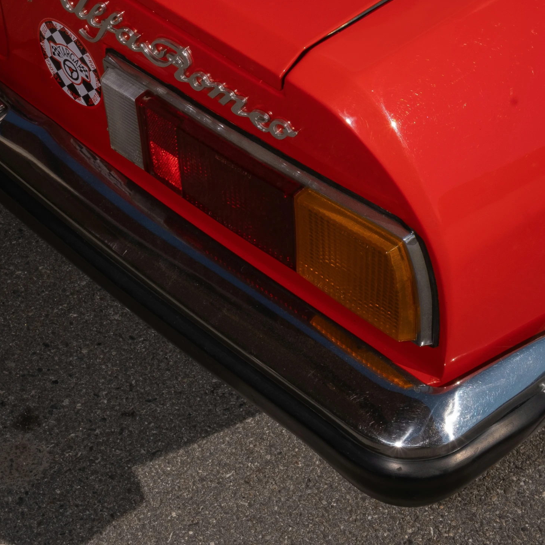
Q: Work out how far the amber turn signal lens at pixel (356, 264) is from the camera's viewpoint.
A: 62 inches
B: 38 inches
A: B
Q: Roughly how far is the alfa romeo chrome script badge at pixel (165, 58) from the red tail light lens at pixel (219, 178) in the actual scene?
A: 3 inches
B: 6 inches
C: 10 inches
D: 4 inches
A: D
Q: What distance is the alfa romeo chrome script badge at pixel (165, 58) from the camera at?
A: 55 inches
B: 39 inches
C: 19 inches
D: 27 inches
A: B
